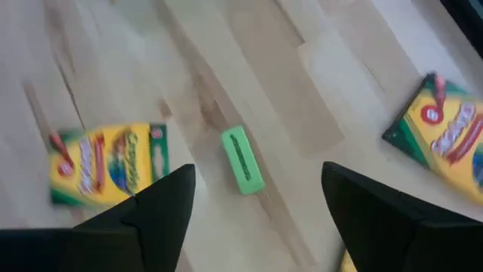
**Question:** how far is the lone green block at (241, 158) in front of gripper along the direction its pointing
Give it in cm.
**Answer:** About 10 centimetres.

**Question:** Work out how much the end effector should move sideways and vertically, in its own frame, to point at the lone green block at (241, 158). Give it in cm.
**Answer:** Left by 1 centimetre and down by 4 centimetres.

